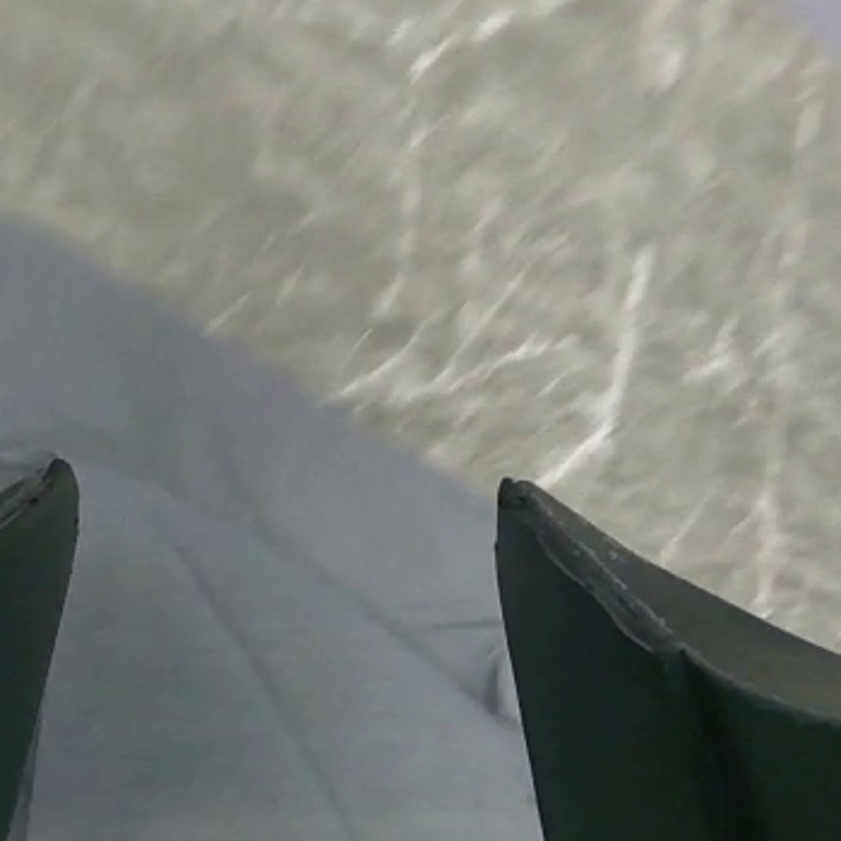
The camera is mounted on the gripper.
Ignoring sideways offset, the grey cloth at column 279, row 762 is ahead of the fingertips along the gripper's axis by twenty-seven millimetres.
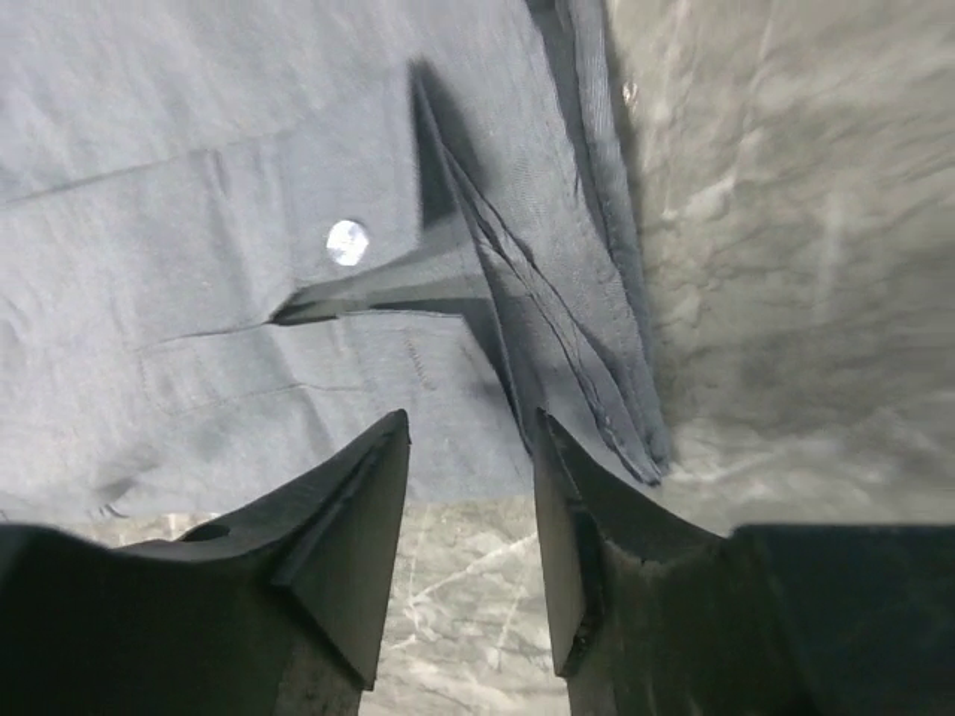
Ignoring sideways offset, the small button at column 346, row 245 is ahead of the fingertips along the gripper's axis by thirty-nine millimetres.
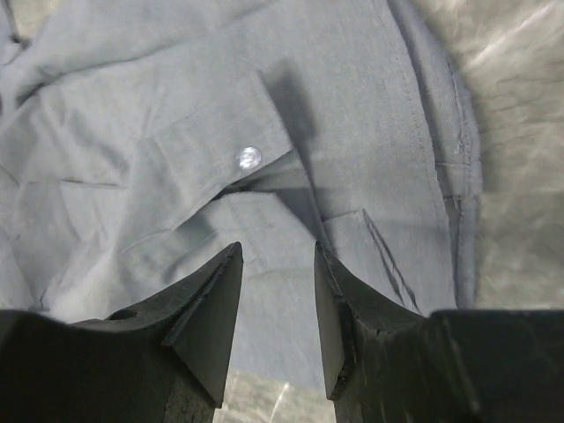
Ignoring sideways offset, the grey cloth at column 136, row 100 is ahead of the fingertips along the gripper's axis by one hundred fifty-six millimetres.
